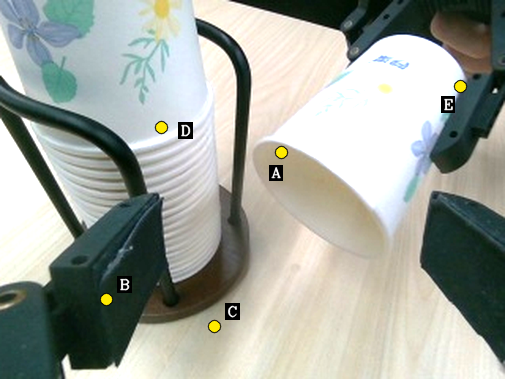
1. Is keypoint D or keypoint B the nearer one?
keypoint B
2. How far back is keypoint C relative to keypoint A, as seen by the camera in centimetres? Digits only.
5.9
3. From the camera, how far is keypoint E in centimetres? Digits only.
14.3
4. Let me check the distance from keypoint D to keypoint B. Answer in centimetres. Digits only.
7.2
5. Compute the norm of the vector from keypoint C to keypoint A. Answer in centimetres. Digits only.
11.3
